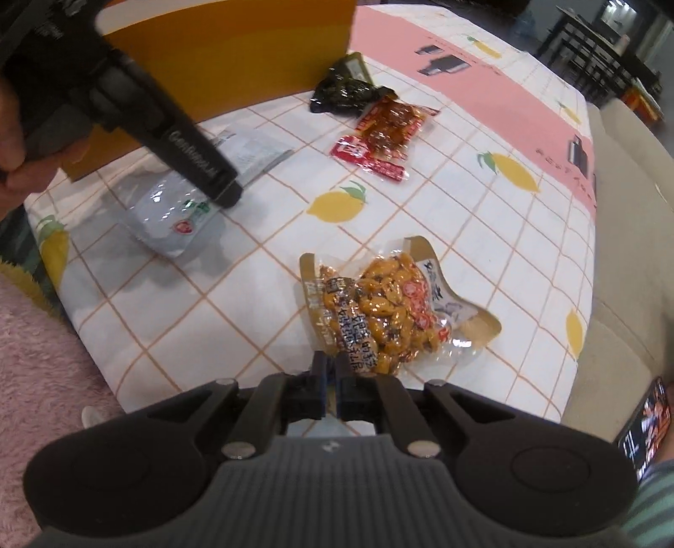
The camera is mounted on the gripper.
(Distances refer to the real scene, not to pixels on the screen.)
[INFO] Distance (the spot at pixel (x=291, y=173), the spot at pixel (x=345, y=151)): 51 mm
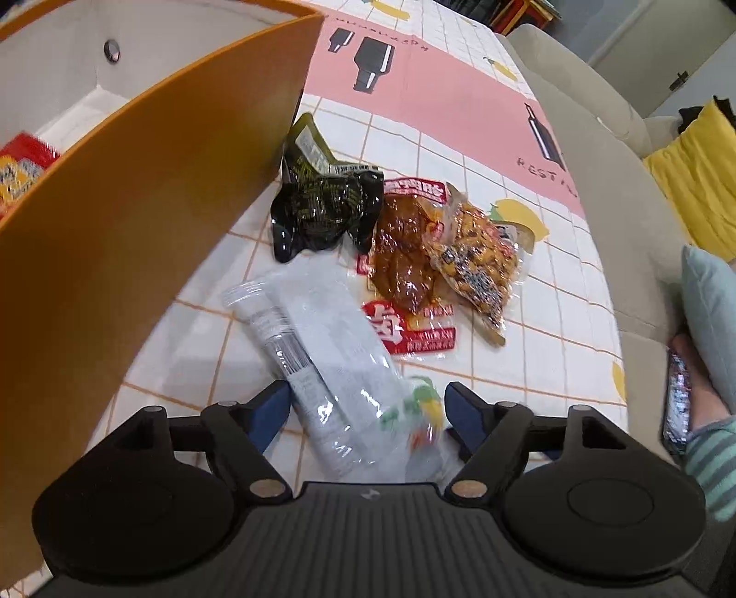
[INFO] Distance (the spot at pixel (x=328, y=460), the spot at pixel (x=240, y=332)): 76 mm
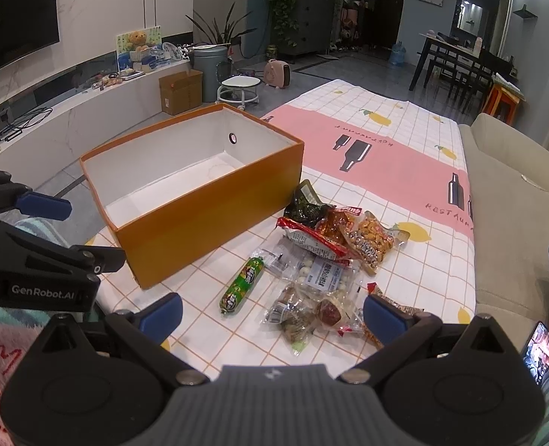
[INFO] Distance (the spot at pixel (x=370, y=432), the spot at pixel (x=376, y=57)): 5219 mm
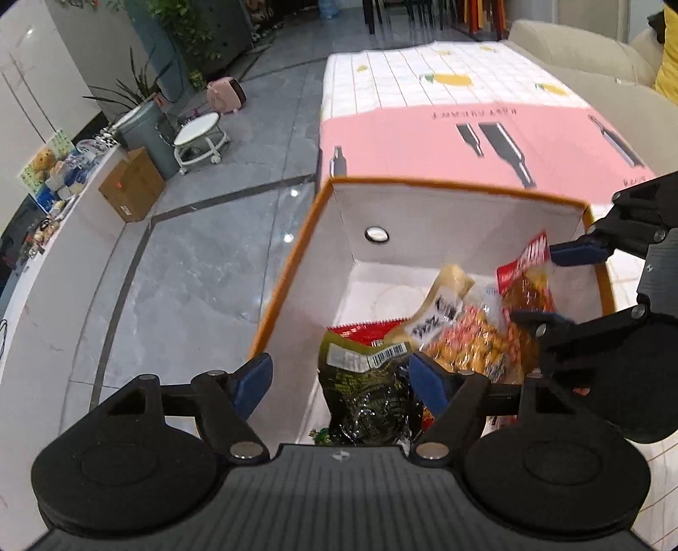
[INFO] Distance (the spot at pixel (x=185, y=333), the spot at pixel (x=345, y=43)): 2665 mm
